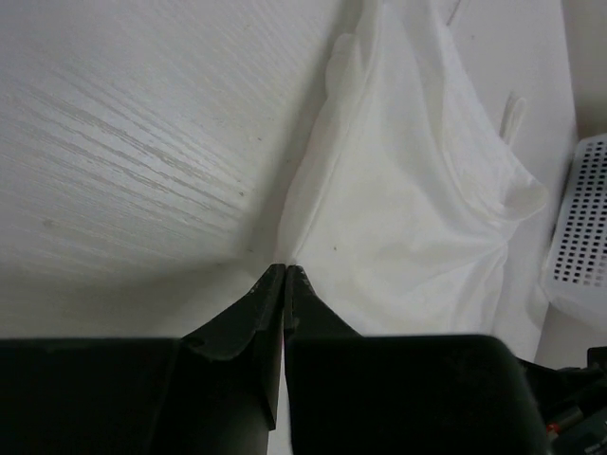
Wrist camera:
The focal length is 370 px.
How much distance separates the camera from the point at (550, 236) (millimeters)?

611 mm

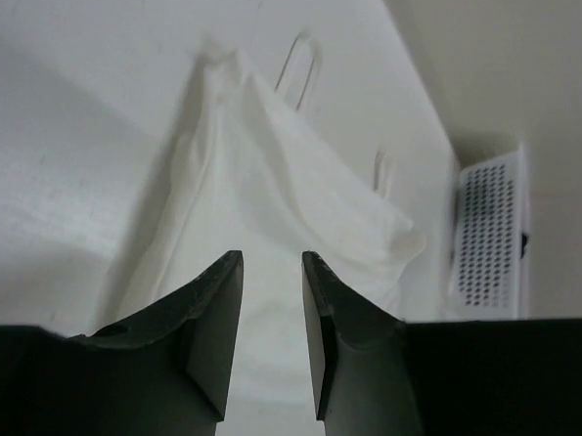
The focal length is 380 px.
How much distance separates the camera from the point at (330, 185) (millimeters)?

333 mm

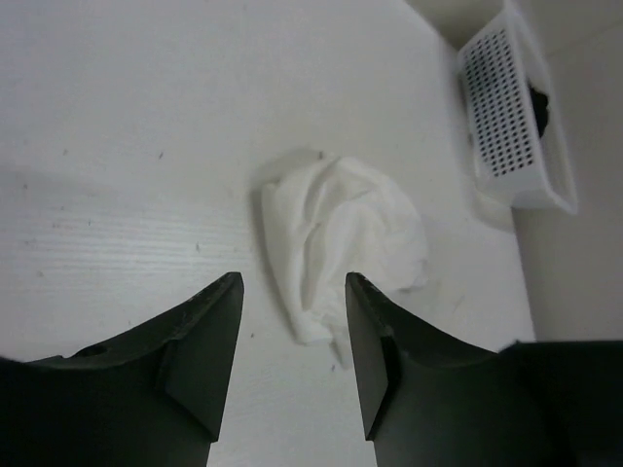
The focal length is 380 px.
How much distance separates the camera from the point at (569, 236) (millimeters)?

722 mm

